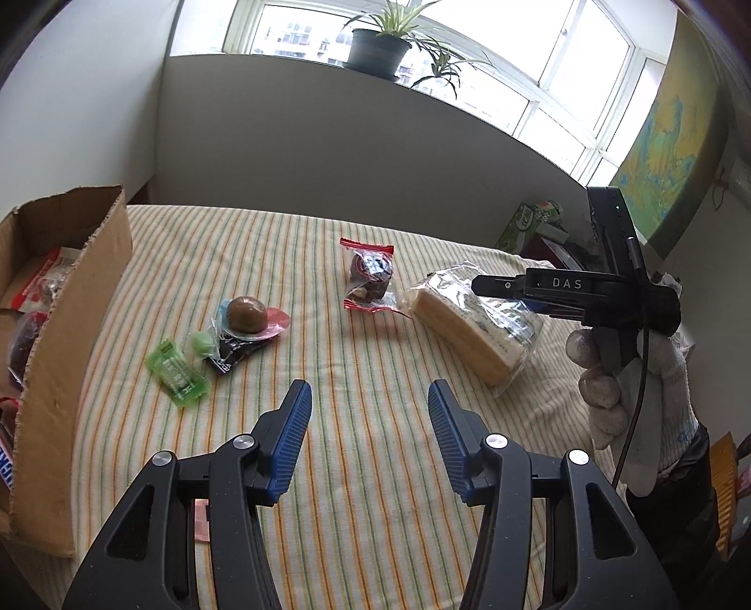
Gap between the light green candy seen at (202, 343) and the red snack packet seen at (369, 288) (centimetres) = 9.8
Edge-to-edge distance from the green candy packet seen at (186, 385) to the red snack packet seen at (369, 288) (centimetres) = 11.0
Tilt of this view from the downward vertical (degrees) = 49
